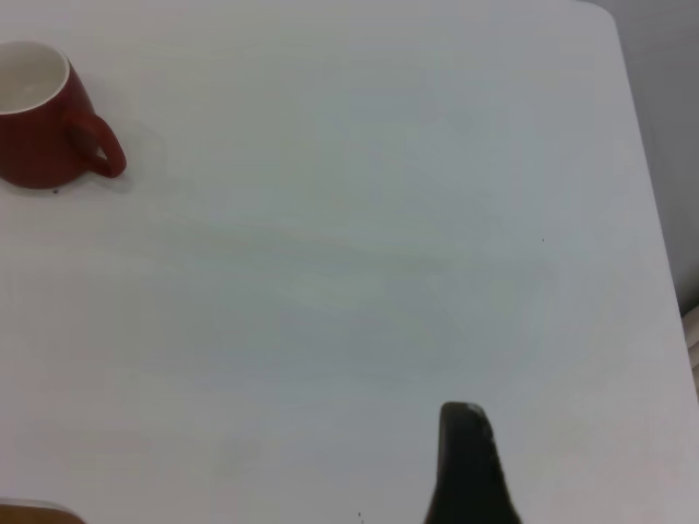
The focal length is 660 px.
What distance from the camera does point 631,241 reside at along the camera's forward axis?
567 millimetres

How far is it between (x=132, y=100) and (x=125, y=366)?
26.0 cm

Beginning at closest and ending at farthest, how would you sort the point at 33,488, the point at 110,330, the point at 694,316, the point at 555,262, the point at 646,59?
the point at 33,488
the point at 110,330
the point at 555,262
the point at 694,316
the point at 646,59

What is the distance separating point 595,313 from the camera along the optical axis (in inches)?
20.85

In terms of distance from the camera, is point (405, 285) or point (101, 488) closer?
point (101, 488)

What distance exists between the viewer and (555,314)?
0.53 meters

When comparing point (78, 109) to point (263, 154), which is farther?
point (263, 154)

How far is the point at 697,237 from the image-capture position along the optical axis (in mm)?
797

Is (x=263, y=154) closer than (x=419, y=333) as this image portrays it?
No

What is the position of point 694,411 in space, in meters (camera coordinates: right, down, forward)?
(0.258, 0.106, 0.493)

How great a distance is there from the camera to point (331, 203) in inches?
22.31

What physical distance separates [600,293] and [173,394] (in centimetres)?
34.1

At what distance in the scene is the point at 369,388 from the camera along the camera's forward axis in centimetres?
48.4

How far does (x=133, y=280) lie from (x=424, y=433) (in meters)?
0.25

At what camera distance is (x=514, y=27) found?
0.69 meters

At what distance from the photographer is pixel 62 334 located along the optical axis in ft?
1.60

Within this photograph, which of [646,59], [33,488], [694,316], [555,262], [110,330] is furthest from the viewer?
[646,59]

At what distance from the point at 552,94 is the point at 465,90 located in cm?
8.4

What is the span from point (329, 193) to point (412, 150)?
3.60 inches

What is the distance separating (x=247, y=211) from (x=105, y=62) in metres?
0.22

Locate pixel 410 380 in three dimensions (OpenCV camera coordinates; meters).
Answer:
(0.049, 0.083, 0.490)

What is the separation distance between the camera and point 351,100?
0.63 m

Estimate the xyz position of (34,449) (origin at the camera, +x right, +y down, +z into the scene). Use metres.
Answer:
(-0.206, 0.121, 0.447)
